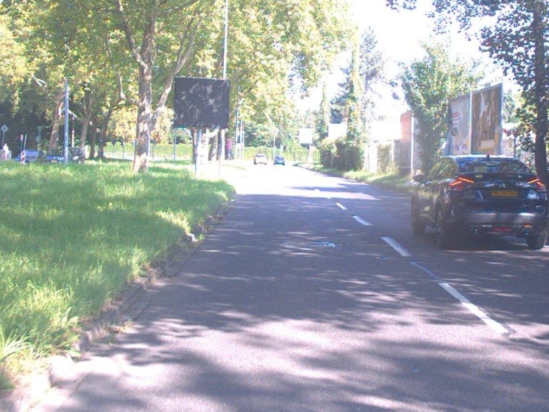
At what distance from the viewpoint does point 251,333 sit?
297 inches

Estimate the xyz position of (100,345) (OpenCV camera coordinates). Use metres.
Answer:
(-1.32, 1.01, 6.89)

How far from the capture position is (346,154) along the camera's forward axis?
67.1m

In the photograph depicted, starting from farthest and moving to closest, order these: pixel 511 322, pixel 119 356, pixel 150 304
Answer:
pixel 150 304, pixel 511 322, pixel 119 356

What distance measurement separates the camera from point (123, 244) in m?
11.5

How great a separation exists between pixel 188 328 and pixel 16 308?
152cm

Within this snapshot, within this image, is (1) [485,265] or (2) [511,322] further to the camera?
(1) [485,265]

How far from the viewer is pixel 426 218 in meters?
16.7

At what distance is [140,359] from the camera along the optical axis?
6.59 m

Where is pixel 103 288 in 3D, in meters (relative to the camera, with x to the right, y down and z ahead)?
(-1.52, 0.70, 8.02)

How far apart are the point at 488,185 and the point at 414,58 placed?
24.8m

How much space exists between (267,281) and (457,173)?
14.9 ft

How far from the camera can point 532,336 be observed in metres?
7.33

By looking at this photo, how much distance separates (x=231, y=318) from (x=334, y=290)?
206 centimetres

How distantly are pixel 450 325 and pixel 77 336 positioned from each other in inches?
130

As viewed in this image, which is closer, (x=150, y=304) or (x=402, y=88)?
(x=150, y=304)

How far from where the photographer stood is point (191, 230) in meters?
15.7

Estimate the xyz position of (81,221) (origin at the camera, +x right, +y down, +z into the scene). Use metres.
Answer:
(-2.76, 0.21, 12.89)

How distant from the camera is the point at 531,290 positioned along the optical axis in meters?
9.93

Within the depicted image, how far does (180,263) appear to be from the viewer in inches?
484

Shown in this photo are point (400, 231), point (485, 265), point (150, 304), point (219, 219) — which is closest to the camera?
point (150, 304)

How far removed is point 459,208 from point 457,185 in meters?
0.37

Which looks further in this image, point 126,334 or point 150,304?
point 150,304
